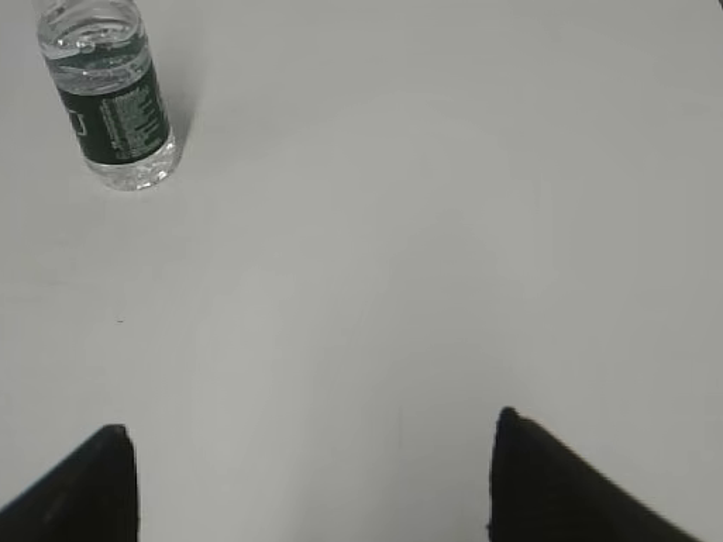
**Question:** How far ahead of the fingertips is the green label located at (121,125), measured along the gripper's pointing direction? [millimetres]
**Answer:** Approx. 337 mm.

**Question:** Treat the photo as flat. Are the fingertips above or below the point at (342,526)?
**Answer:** The fingertips appear above the point at (342,526) in the photo.

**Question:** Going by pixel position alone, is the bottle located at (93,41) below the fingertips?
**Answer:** No.

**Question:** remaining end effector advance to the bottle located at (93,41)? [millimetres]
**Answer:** The bottle located at (93,41) is 319 mm ahead.

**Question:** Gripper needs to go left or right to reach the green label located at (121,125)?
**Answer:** Left, that's it.

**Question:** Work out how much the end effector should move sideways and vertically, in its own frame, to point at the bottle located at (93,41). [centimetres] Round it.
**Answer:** Move 12 cm to the left and 5 cm up.

